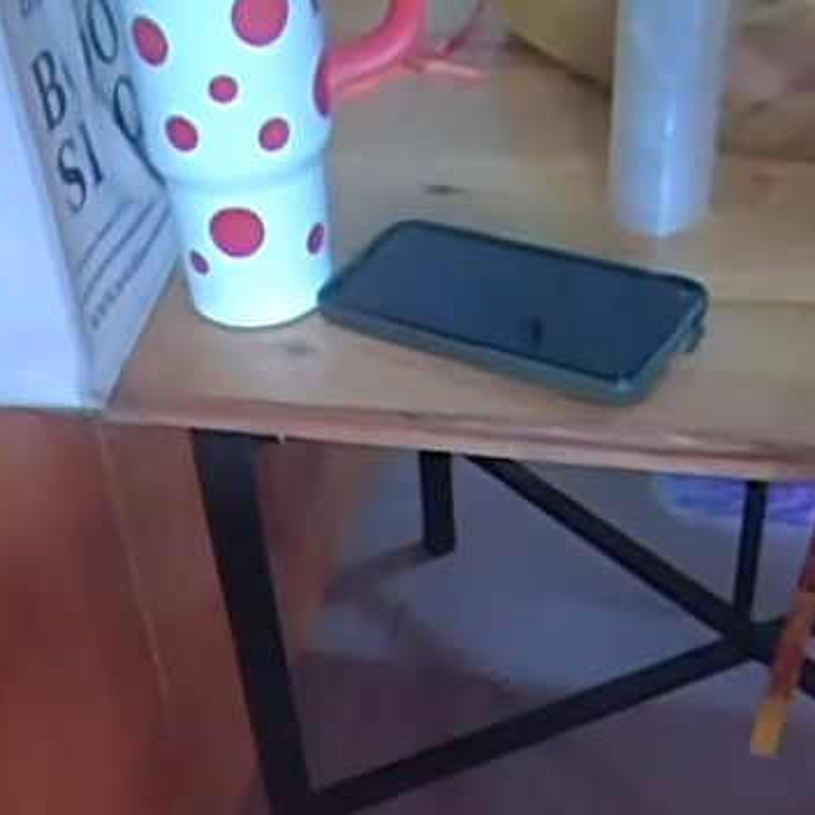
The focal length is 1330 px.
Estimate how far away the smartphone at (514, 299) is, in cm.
59.0
